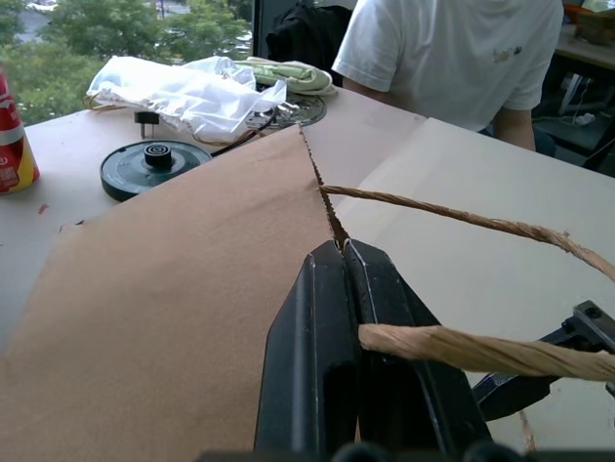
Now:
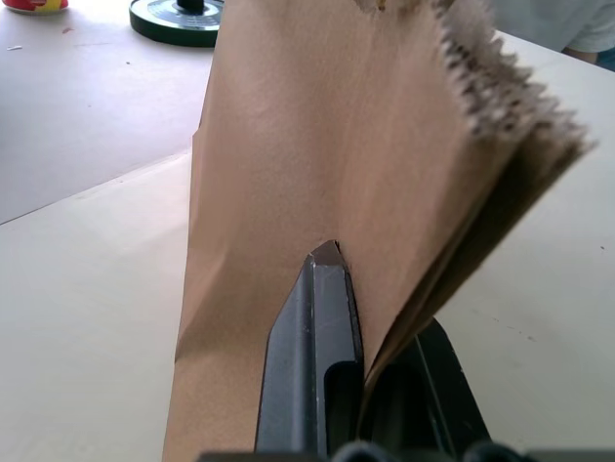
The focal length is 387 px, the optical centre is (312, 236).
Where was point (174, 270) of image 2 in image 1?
out of view
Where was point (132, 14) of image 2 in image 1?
[104, 181]
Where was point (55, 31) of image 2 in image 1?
[29, 210]
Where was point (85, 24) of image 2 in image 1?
[59, 196]
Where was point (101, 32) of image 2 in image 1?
[75, 204]
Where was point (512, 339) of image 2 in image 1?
out of view
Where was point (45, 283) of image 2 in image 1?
out of view
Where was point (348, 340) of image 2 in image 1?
on the gripper
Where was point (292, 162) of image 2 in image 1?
out of view
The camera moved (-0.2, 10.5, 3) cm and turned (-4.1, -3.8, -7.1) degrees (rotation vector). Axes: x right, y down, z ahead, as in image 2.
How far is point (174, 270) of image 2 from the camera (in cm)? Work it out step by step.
Match in image 1: out of view, so can't triangulate
Depth by eye ≈ 17.7 cm
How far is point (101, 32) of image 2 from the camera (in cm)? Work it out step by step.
Match in image 1: (75, 204)
Lens distortion: small
Without the rotation = (75, 204) rotated by (4.1, 3.8, 7.1) degrees = (114, 151)
Parallax in y = 151 - 32 = 119 px
Pixels from centre = 151 - 236 = -85 px
Depth = (focal length * move down - pixels from centre * move ahead) / parallax = (387 * 10.5 - (-85) * 3) / 119 = (4063.5 - (-255)) / 119 = 4318.5 / 119 = 36.3 cm
